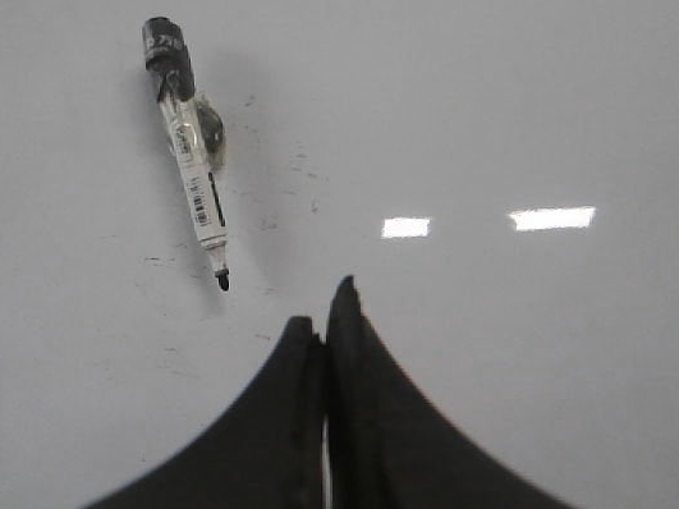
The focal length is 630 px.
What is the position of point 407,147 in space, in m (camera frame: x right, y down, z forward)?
(0.036, -0.056, 0.329)

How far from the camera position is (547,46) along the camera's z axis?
0.331 meters

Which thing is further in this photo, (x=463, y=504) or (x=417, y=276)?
(x=417, y=276)

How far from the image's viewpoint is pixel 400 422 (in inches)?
3.11

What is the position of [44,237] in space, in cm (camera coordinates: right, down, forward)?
(-15.2, -0.9, 32.3)

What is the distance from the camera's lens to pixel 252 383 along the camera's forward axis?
0.091m

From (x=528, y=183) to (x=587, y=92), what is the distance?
0.058 metres

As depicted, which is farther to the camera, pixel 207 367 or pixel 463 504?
pixel 207 367

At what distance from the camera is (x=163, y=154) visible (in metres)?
0.325

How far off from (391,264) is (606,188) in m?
0.118

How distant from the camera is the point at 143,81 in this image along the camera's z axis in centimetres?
32.6

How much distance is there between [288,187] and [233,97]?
0.056 metres

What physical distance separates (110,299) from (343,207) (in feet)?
0.423

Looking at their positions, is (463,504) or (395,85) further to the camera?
(395,85)

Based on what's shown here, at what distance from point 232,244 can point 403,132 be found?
108 mm

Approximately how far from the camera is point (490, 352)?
32.7 cm

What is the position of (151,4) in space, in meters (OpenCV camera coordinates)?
(-0.100, -0.133, 0.326)

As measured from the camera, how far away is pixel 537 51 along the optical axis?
0.331 m

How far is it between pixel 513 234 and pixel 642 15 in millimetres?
136

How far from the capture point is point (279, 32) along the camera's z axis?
32.8 cm

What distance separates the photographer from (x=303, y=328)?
11.2 centimetres
